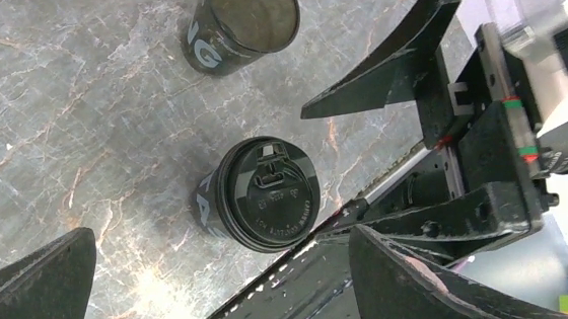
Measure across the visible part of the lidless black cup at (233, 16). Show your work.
True size: about 8.6 cm
Endpoints: (199, 2), (292, 40)
Apparent size = sqrt((292 - 199)^2 + (40 - 2)^2) = 100 px
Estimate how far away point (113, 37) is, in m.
0.400
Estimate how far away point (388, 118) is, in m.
0.548
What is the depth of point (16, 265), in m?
0.107
